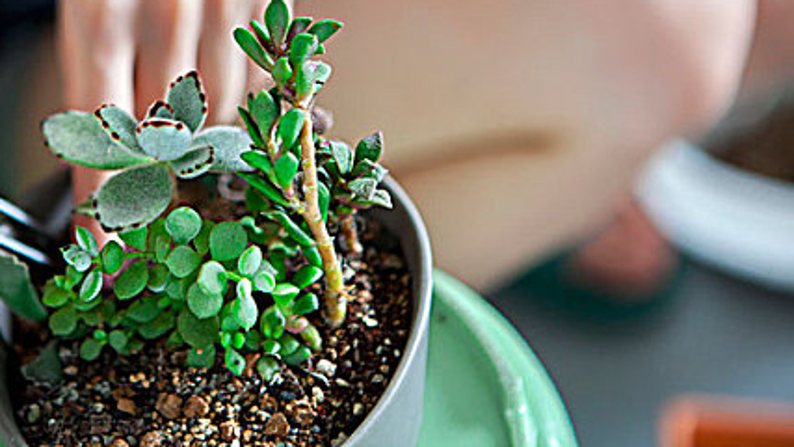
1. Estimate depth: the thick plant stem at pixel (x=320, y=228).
0.394m.
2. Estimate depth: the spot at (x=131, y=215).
0.380m.
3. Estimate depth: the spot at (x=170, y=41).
0.492m.
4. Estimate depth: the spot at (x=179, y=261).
0.388m.
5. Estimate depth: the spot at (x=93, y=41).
0.487m.
